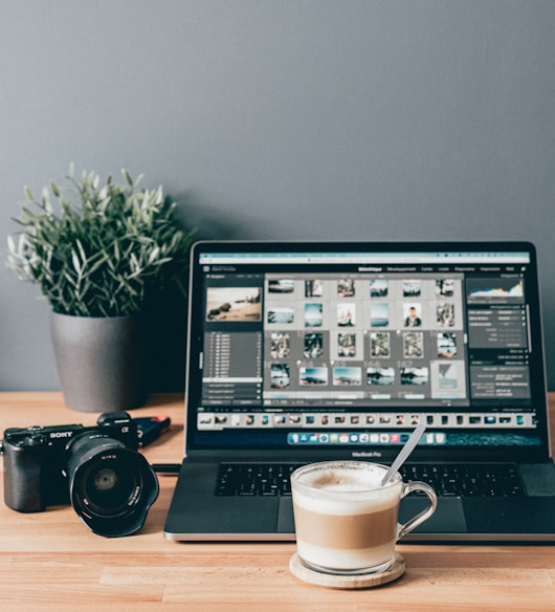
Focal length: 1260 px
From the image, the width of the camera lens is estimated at 0.07 meters.
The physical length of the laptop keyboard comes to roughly 0.27 meters.
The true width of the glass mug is 0.11 meters.
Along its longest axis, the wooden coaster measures 0.09 meters.
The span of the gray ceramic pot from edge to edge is 0.10 meters.
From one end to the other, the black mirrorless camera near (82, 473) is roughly 0.14 meters.
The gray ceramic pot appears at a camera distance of 1.35 meters.
